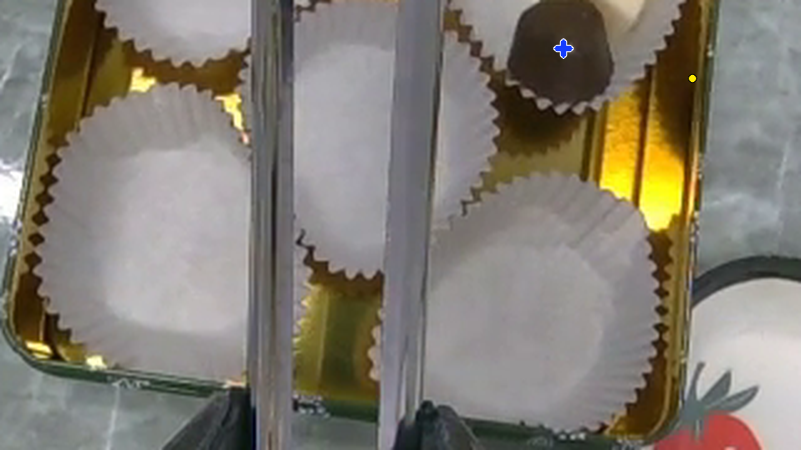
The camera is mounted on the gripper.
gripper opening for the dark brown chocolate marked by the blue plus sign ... 28 mm.
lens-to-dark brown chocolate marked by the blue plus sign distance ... 277 mm.
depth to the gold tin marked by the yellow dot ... 268 mm.
